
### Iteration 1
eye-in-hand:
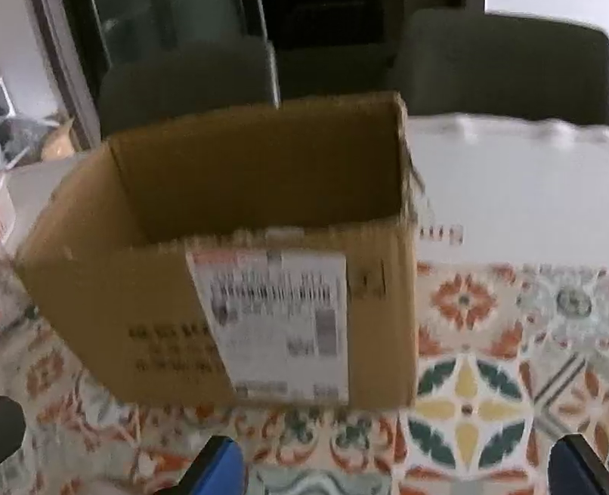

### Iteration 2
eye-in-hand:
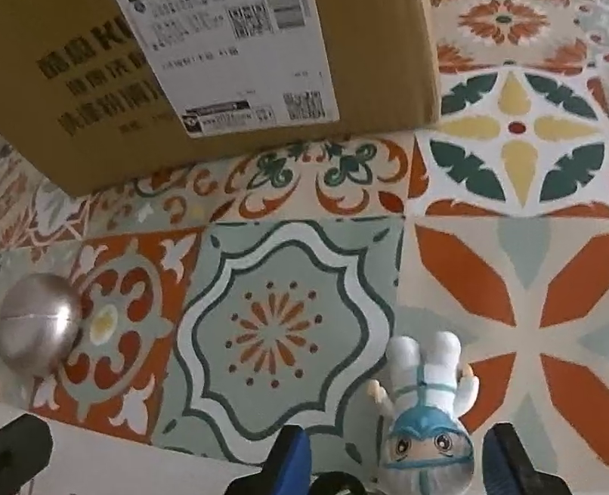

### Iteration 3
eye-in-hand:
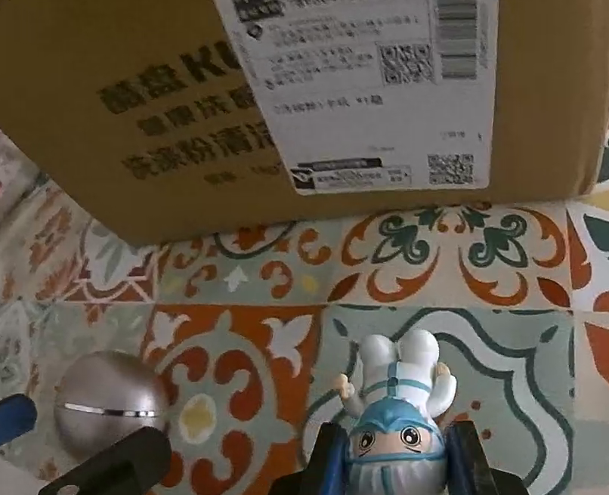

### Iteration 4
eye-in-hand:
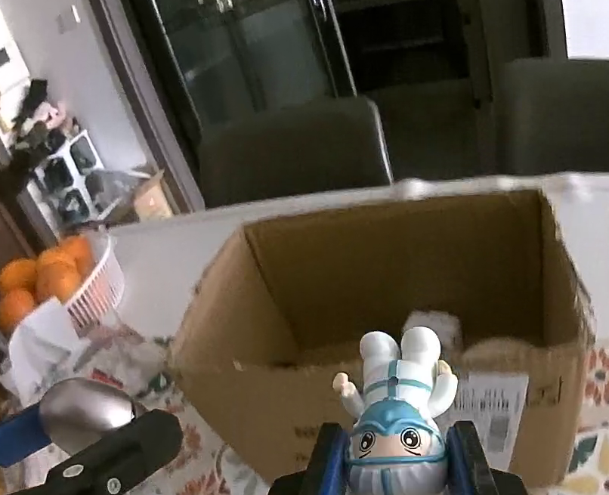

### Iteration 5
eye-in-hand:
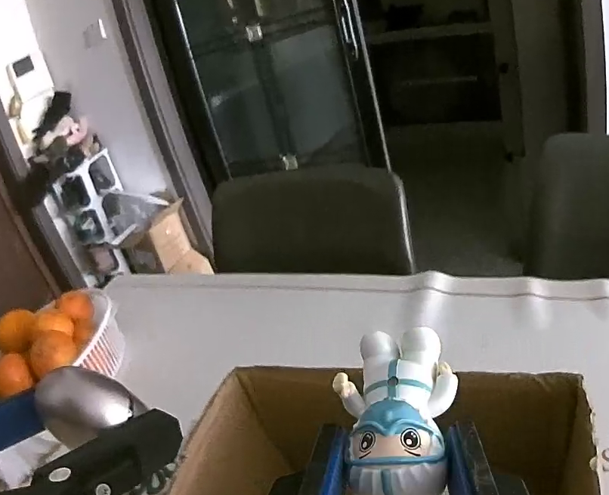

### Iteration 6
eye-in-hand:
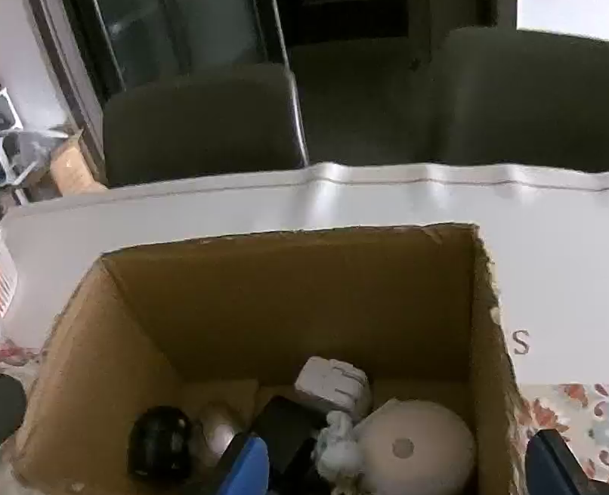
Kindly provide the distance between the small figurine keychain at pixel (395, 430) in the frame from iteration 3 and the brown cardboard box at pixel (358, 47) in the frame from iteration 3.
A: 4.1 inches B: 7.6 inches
A
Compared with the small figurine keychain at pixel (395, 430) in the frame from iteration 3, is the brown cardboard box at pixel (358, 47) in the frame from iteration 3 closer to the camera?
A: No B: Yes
A
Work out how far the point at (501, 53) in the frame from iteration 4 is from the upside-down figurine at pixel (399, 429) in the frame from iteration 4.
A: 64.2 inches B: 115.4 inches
A
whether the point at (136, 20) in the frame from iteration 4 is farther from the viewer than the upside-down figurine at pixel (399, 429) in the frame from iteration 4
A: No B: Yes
B
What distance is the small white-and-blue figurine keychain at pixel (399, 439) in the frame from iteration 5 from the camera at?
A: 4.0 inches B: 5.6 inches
A
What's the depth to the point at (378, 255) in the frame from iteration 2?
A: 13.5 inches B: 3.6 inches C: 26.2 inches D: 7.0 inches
D
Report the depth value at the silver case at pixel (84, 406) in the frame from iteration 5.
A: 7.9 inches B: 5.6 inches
B
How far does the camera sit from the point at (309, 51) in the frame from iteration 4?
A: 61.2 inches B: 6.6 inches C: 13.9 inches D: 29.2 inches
A
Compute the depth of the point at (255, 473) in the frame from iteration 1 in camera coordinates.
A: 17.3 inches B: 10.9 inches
B
